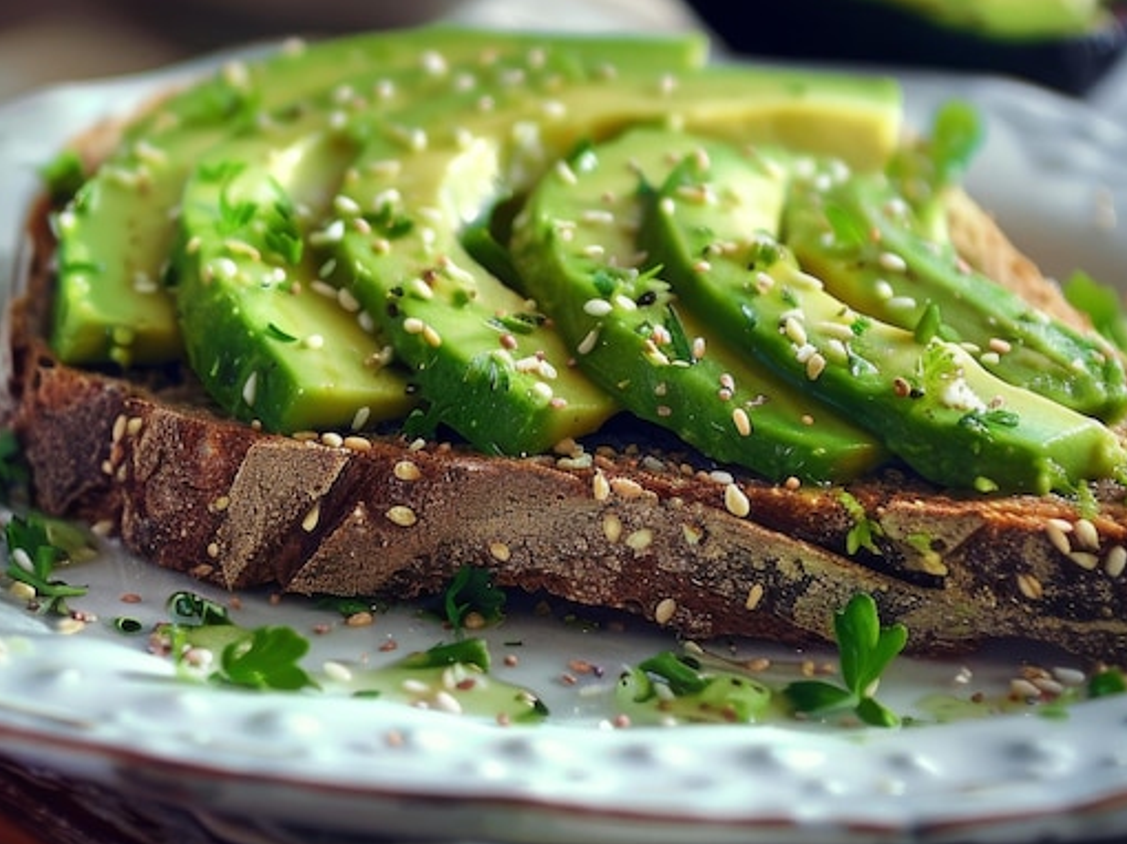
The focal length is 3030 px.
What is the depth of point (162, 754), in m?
0.296
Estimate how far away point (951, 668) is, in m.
0.330
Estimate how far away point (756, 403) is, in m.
0.335
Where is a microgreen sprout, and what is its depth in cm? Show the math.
Pixel: (856, 666)
Edge pixels: (829, 712), (878, 608)
Span in pixels = sqrt((878 - 829)^2 + (712 - 608)^2) = 115 px
Actual span: about 1.2 cm
Depth = focal length * actual span / span in pixels = 3030 * 1.2 / 115 = 31.6 cm
